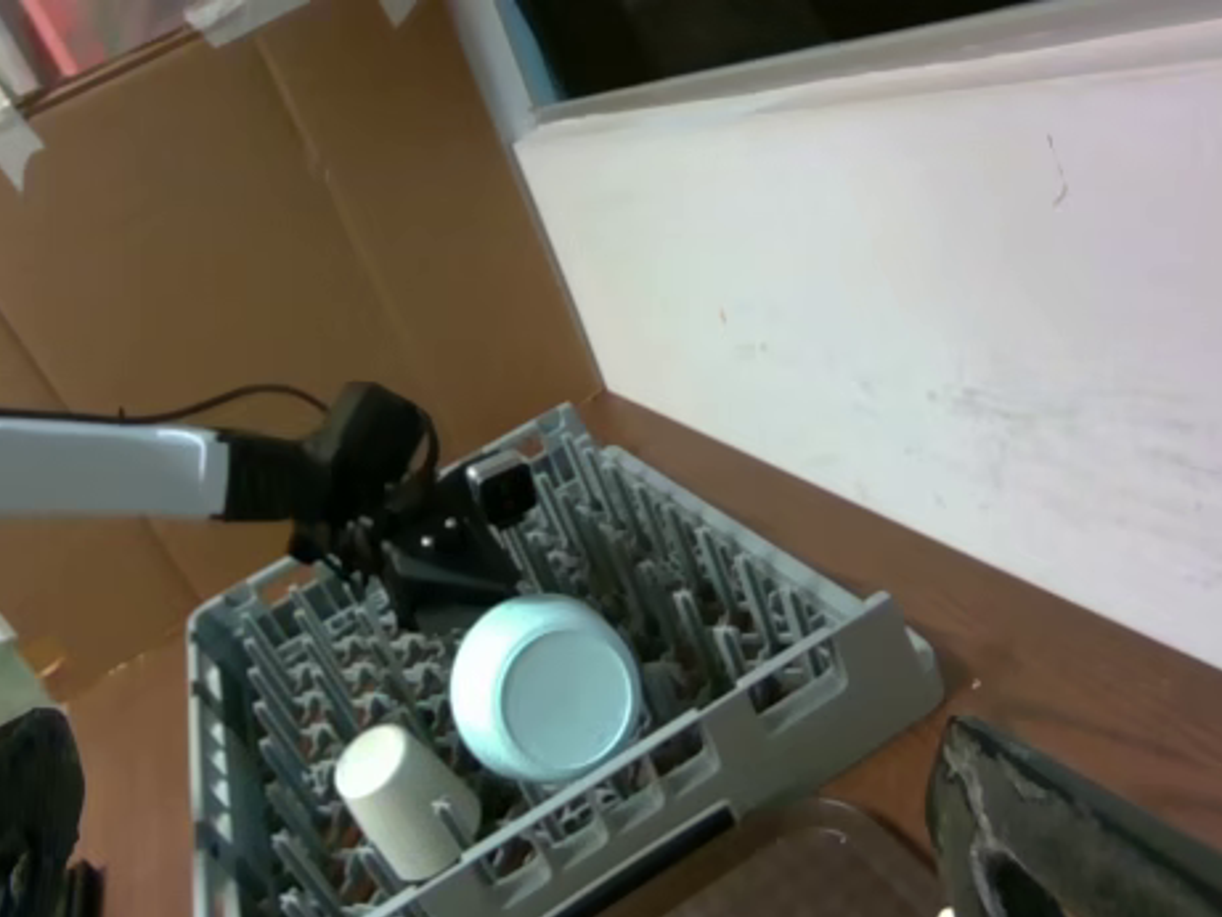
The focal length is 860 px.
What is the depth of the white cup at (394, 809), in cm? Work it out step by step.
Real span ≈ 6.6 cm
Opposite edges: (367, 837), (442, 762)
Span in the image = √((442 − 367)² + (837 − 762)²) = 106 px
Depth = focal length × real span / span in the image = 860 × 6.6 / 106 = 53.5 cm
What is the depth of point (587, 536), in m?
0.835
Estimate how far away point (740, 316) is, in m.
0.793
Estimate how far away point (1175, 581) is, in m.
0.499
